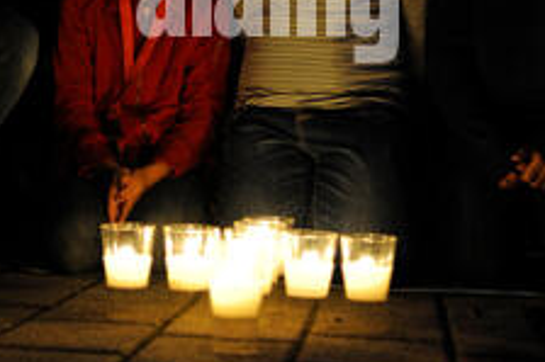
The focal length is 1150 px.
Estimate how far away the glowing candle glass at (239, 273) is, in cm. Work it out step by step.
Edge pixels: (231, 228), (231, 318)
Real size: about 23.6 cm
Size in the image = 318 - 228 = 90 px
Depth = focal length * real size / size in the image = 1150 * 23.6 / 90 = 301.6 cm
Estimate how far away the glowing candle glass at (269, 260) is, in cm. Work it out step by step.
Edge pixels: (268, 216), (268, 295)
Real size: about 22.7 cm
Size in the image = 295 - 216 = 79 px
Depth = focal length * real size / size in the image = 1150 * 22.7 / 79 = 330.4 cm
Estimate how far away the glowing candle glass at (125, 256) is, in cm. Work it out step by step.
Edge pixels: (128, 221), (128, 290)
Real size: about 20.7 cm
Size in the image = 290 - 221 = 69 px
Depth = focal length * real size / size in the image = 1150 * 20.7 / 69 = 345.0 cm
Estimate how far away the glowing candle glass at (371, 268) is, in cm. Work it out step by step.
Edge pixels: (368, 233), (368, 303)
Real size: about 20.0 cm
Size in the image = 303 - 233 = 70 px
Depth = focal length * real size / size in the image = 1150 * 20.0 / 70 = 328.6 cm
